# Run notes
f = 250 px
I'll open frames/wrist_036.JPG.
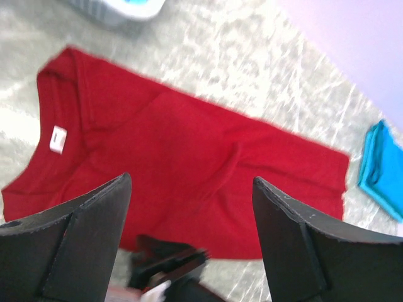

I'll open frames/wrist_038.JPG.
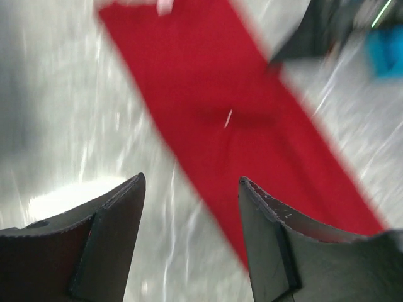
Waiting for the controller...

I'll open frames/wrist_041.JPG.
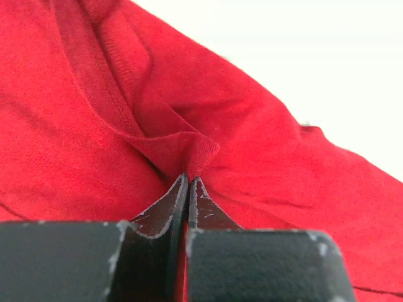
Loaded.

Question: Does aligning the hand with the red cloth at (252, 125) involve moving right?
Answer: Yes

